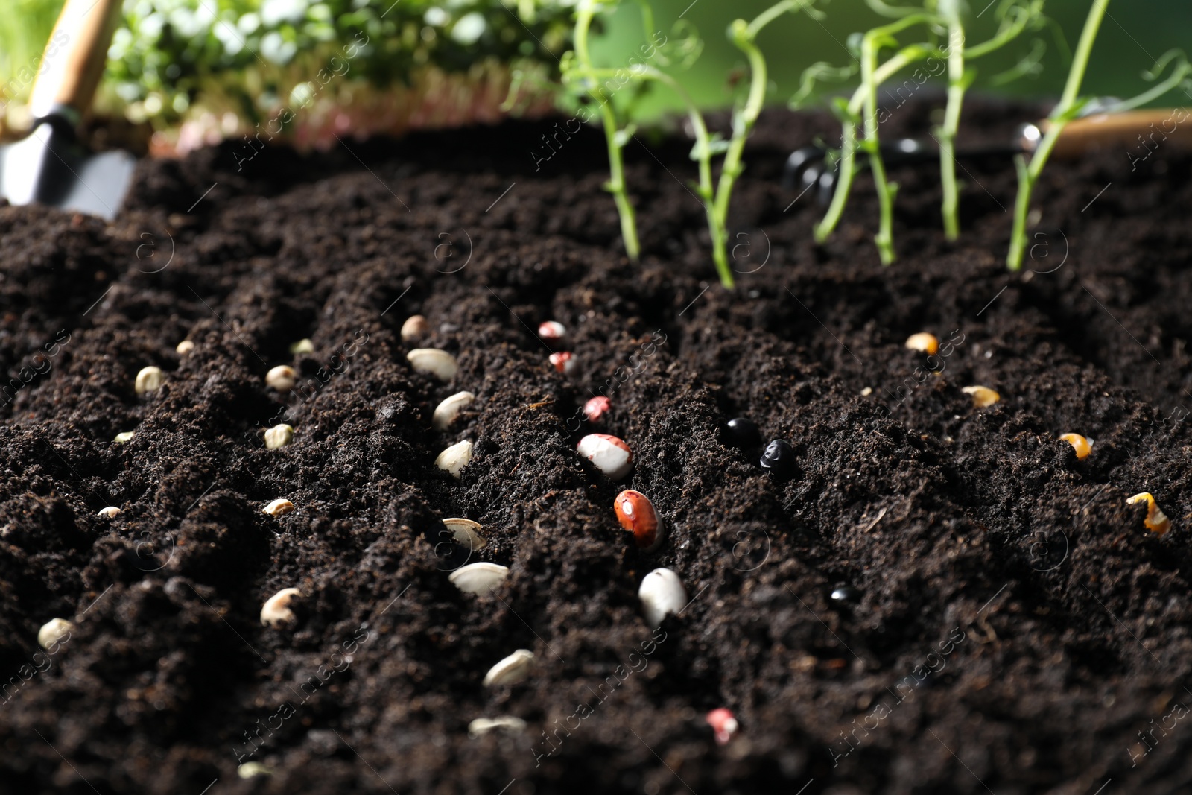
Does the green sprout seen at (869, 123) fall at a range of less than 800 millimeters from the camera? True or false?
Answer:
True.
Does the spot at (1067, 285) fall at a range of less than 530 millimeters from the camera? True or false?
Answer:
True.
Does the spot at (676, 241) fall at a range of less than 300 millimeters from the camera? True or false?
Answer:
False.
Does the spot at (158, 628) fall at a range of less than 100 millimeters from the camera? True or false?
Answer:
False.
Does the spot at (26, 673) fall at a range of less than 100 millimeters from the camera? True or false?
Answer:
False.
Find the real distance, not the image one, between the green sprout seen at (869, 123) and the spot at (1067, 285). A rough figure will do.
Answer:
Somewhere around 4 inches.
